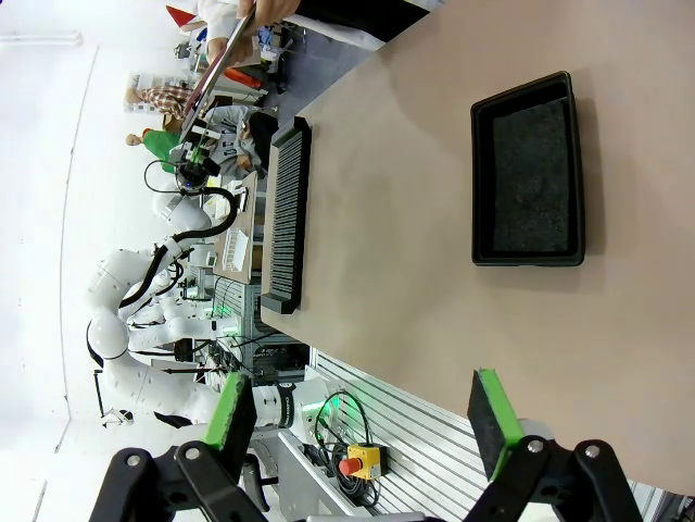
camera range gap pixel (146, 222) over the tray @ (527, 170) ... 429.5 centimeters.
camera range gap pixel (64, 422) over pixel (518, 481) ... 387.1 centimeters.
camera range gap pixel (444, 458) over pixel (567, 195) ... 34.6 centimeters.
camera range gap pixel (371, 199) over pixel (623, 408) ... 39.7 centimeters.
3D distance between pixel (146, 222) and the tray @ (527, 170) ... 520.9 centimeters.
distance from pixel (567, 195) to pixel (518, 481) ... 32.2 centimeters.
